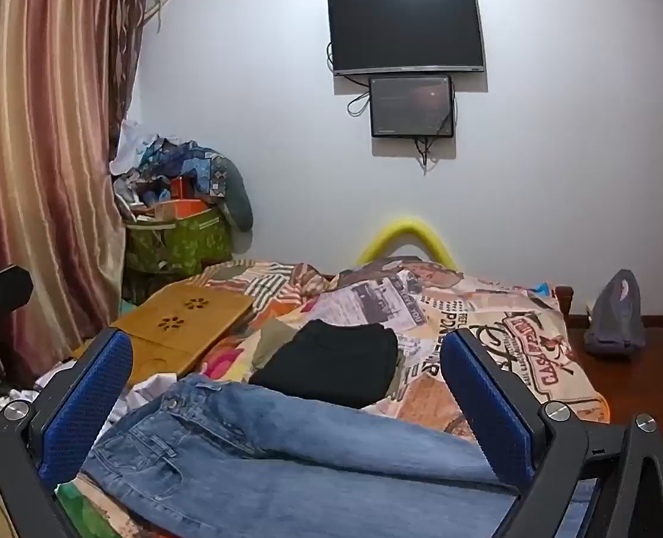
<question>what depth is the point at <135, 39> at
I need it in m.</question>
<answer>~1.763 m.</answer>
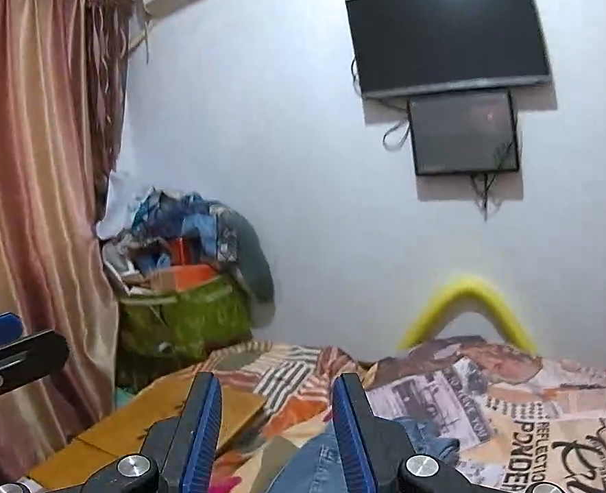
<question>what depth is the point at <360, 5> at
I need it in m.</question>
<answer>~1.462 m.</answer>
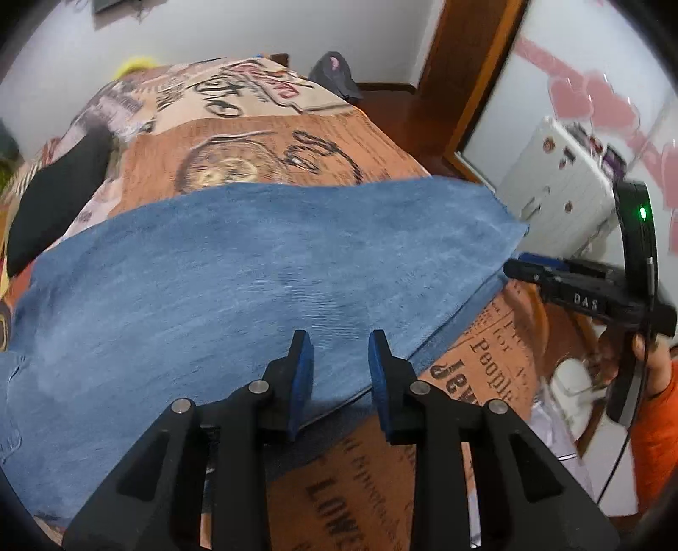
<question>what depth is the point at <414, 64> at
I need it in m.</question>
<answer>~1.620 m.</answer>
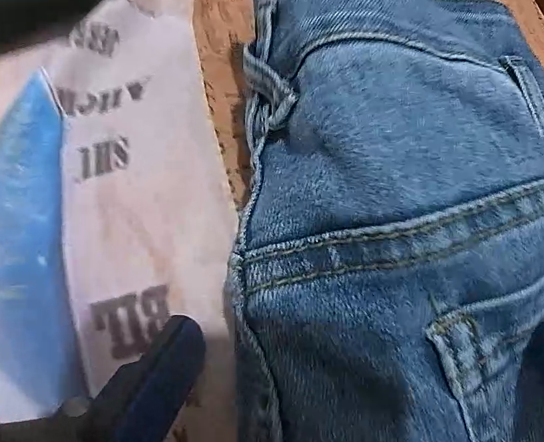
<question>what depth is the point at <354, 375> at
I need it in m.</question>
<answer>~0.081 m.</answer>
